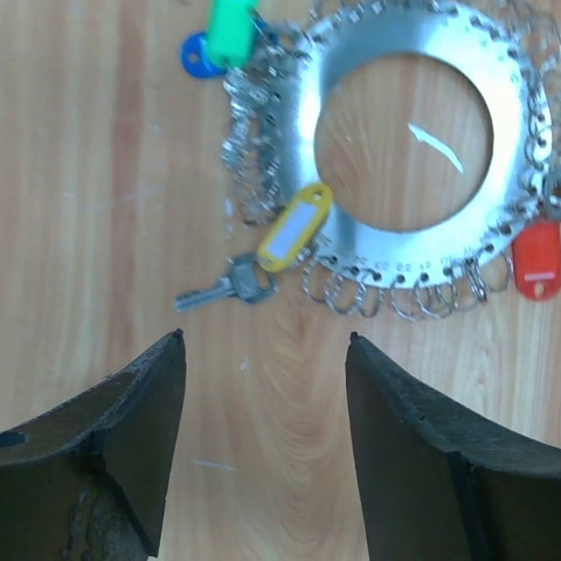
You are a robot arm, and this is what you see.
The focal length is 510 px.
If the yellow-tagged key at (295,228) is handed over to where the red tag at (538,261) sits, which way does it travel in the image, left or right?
Right
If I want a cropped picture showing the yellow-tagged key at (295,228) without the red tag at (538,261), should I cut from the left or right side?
Right
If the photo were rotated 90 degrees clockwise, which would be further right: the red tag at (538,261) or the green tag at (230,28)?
The green tag
